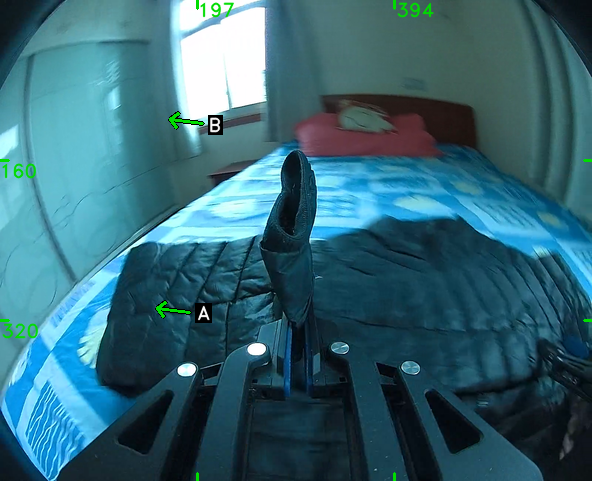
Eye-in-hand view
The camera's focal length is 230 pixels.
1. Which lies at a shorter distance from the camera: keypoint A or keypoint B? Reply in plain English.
From the camera's viewpoint, the closer of keypoint A and keypoint B is keypoint A.
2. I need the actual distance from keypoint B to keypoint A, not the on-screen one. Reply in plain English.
Keypoint A lies at a distance from keypoint B of about 2.27 meters.
